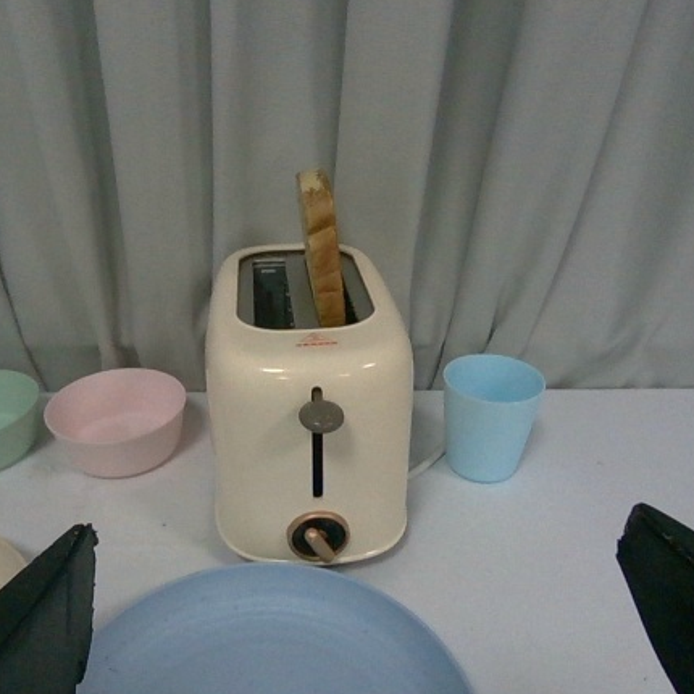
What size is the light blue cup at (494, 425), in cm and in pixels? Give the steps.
Physical span: about 10.0 cm
Edge pixels: (494, 355), (494, 481)
Span in the image = 481 - 355 = 126 px
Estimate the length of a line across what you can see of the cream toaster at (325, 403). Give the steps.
Physical span: about 12.0 cm
Edge pixels: (209, 403), (410, 403)
Span in the image = 410 - 209 = 201 px
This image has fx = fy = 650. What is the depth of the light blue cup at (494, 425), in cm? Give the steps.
Distance from the camera = focal length * physical span / span in the image = 650 * 10.0 / 126 = 51.6 cm
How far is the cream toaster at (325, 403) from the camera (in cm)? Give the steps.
Distance from the camera = focal length * physical span / span in the image = 650 * 12.0 / 201 = 38.8 cm
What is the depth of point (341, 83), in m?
0.456
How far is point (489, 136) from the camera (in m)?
0.487
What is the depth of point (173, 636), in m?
0.377
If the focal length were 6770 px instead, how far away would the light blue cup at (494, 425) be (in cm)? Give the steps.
Distance from the camera = focal length * physical span / span in the image = 6770 * 10.0 / 126 = 537.3 cm
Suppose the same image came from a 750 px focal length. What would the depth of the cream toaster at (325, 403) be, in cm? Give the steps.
Distance from the camera = focal length * physical span / span in the image = 750 * 12.0 / 201 = 44.8 cm
